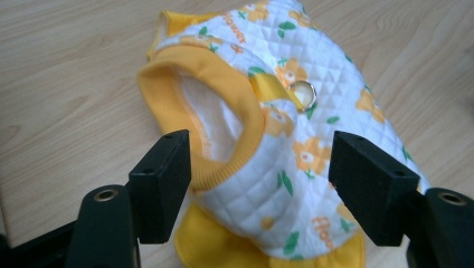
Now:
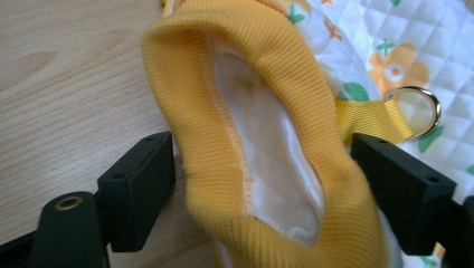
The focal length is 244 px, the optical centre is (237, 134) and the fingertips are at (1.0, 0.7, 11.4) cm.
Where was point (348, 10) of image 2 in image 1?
[257, 44]
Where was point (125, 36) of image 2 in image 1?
[128, 80]
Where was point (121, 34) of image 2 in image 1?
[126, 80]
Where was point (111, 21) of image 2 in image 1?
[119, 74]
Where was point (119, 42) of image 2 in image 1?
[125, 85]
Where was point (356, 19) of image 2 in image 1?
[263, 49]
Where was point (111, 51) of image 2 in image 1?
[120, 90]
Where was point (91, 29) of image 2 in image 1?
[108, 80]
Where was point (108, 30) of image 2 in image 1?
[118, 79]
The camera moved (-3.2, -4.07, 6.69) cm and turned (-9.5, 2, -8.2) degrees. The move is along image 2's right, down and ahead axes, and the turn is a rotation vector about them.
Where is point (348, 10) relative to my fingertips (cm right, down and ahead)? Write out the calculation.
Same point in image 1: (257, 44)
Lens distortion: small
With the camera's turn undone = (257, 44) rotated by (9.5, -2, 8.2) degrees = (266, -1)
Shift in x = 266 − 348 = -82 px
Pixels from centre = 266 − 237 = 29 px
Depth = (focal length × move right − pixels from centre × move ahead) ÷ shift = (244 × (-3.2) − 29 × 6.69) ÷ (-82) = (-780.8 − 194.01) ÷ (-82) = -974.81 ÷ (-82) = 11.9 cm
Right of the camera = (x − centre x) × depth ÷ focal length = (348 − 237) × 11.9 ÷ 244 = 5.4 cm
Down from the camera = (y − centre y) × depth ÷ focal length = (10 − 134) × 11.9 ÷ 244 = -6.0 cm
From the fingertips = (right, down, depth) − fingertips = (5.4, -6.0, 11.9) − (1.0, 0.7, 11.4) = (4.4, -6.7, 0.5) cm
Between the fingers? no
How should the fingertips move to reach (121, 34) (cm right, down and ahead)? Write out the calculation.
Same point in image 1: (126, 80)
Lens distortion: small
With the camera's turn undone = (126, 80) rotated by (9.5, -2, 8.2) degrees = (121, 17)
Shift in y = 17 − 34 = -17 px
Pixels from centre = 17 − 134 = -117 px
Depth = (focal length × move down − pixels from centre × move ahead) ÷ shift = (244 × (-4.07) − (-117) × 6.69) ÷ (-17) = (-993.08 − (-782.73)) ÷ (-17) = -210.35 ÷ (-17) = 12.4 cm
Right of the camera ≈ -6.0 cm
Down from the camera ≈ -5.2 cm
From the fingertips = (right, down, depth) − fingertips = (-6.0, -5.2, 12.4) − (1.0, 0.7, 11.4) = (-7.0, -5.9, 1.0) cm
Between the fingers? no
